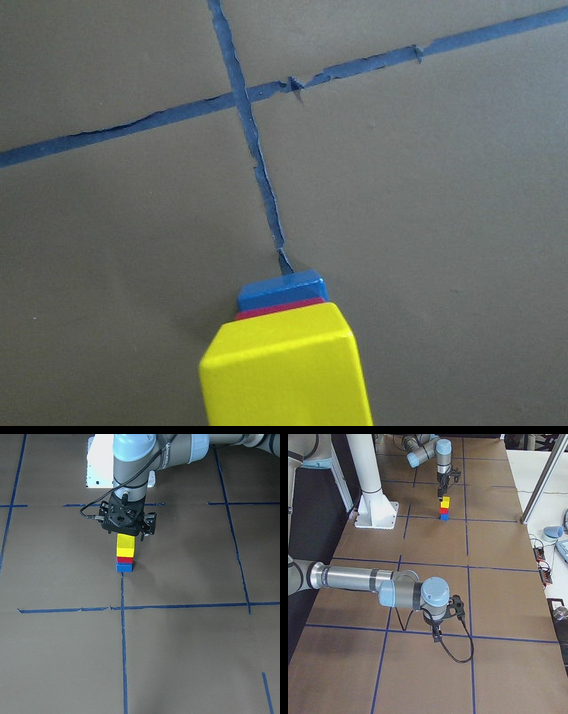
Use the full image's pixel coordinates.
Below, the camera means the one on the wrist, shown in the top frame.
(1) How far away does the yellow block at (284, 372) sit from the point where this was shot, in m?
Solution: Somewhere near 0.140m.
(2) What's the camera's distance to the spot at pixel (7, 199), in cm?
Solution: Roughly 27.0cm from the viewpoint.
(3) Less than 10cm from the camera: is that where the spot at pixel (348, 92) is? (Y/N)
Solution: N.
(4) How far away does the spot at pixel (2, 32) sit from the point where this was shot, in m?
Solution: Roughly 0.272m.
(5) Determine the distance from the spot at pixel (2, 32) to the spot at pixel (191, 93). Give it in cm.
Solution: About 13.1cm, straight-line.
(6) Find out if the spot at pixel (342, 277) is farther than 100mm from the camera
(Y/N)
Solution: Y.
